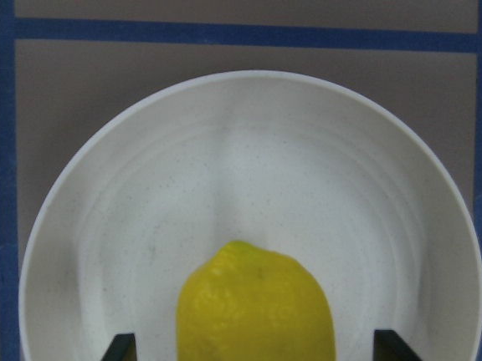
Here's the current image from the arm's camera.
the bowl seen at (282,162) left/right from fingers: 0.016 meters right.
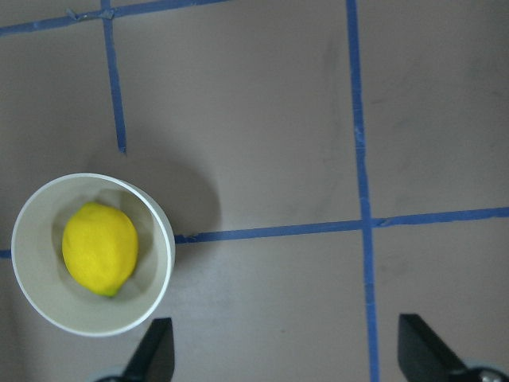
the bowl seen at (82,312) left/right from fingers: 0.182 meters left.
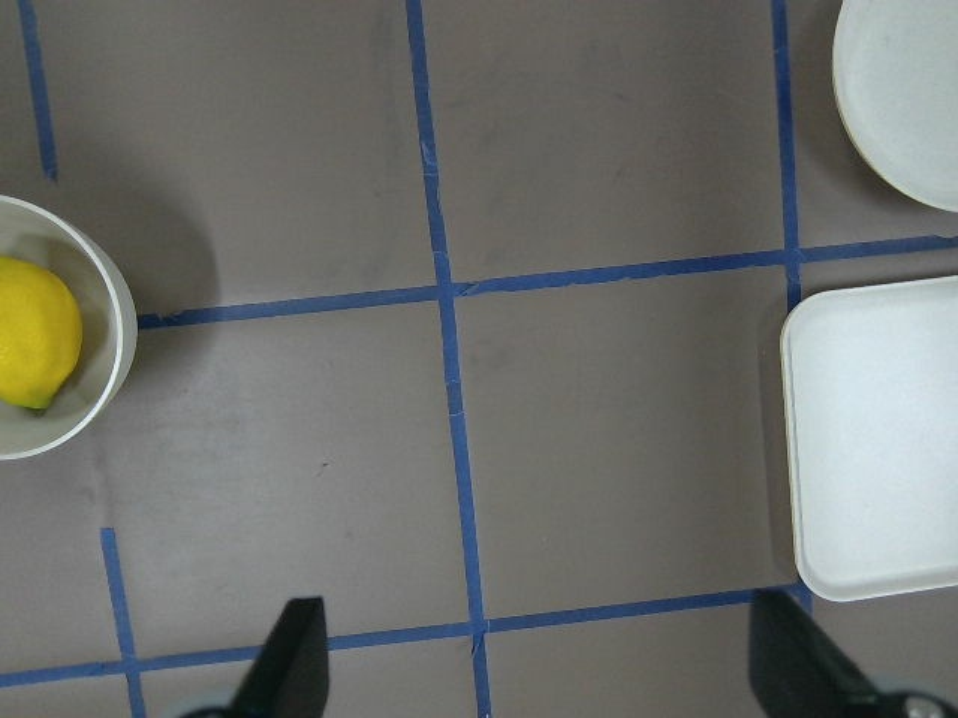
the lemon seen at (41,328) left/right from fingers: 0.273 meters left.
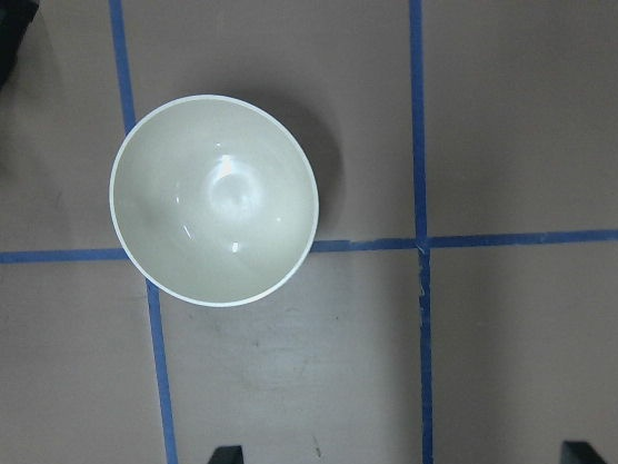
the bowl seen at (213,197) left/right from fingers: 0.139 meters left.
